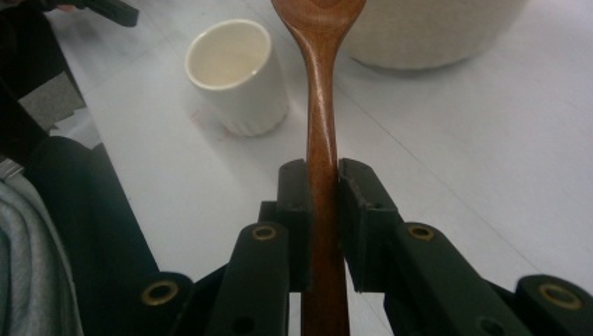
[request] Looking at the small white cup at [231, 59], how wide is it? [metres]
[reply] 0.057 m
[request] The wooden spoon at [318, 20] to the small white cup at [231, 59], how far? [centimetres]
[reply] 14.1 cm
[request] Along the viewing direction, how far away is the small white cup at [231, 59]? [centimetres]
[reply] 24.4 cm
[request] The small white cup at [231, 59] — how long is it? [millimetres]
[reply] 85 mm
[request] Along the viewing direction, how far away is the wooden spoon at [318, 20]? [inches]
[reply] 4.7 in
